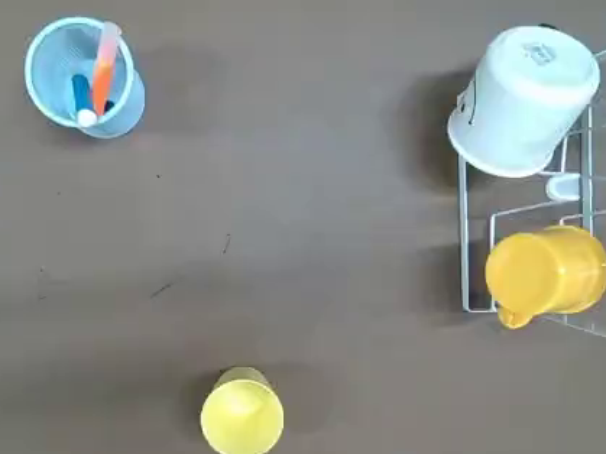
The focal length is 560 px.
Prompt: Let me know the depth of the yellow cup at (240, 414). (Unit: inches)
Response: 21.0 in.

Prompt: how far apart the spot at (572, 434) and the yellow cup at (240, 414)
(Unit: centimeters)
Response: 36.2 cm.

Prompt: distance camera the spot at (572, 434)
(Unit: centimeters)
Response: 61.3 cm.

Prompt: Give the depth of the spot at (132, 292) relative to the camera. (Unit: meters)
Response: 0.564 m.

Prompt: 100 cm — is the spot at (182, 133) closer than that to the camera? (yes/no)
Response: Yes.

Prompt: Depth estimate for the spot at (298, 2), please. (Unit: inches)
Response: 22.5 in.

